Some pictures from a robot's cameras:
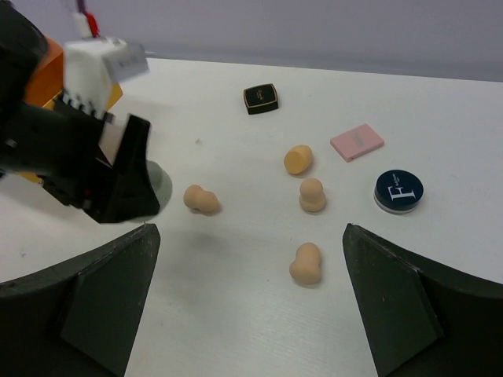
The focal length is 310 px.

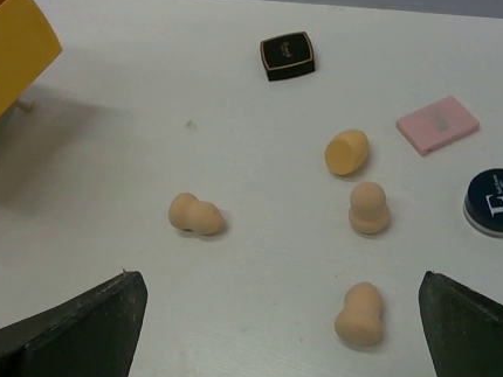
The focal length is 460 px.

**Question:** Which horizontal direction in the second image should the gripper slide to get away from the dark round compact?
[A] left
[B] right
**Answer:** A

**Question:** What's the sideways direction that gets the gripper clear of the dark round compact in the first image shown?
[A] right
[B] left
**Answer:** B

